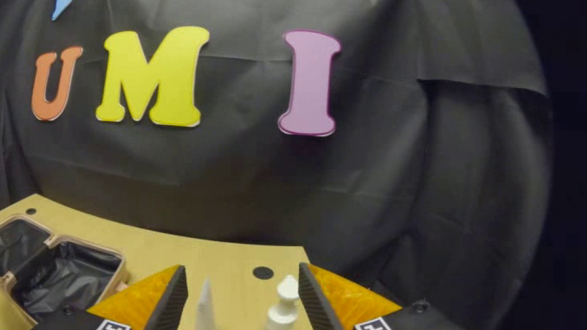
I'd like the distance from the camera to the white pump bottle at (279,318). Tell me briefly.
Answer:
32.6 centimeters.
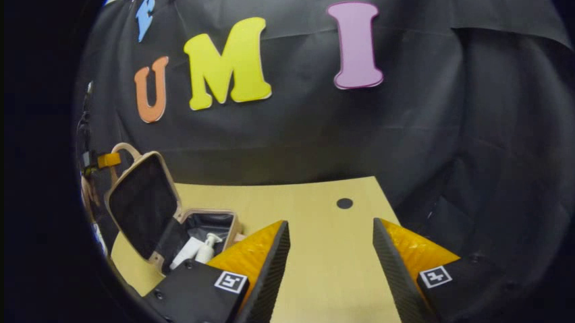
I'd like the distance from the camera to the spot at (295,73). Tell me briefly.
Answer:
69.0 centimeters.
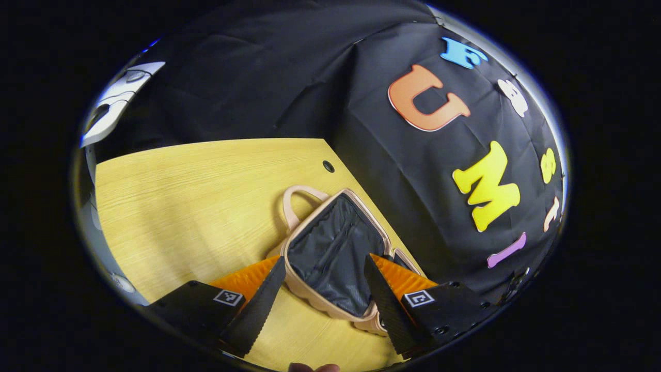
I'd like the distance from the camera to the spot at (398,98). Tell me briefly.
Answer:
46.2 centimeters.
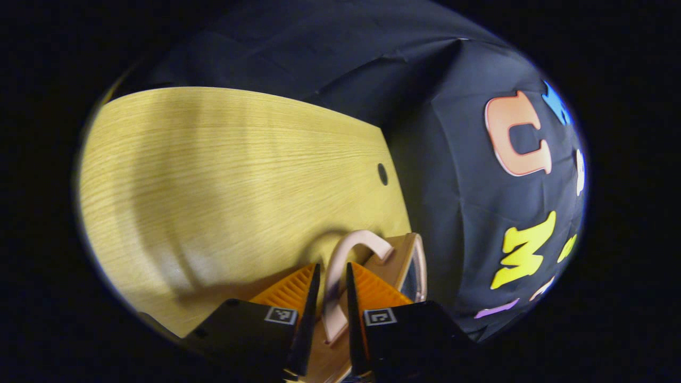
I'd like the distance from the camera to the spot at (314,92). Tell me briefly.
Answer:
40.8 centimeters.
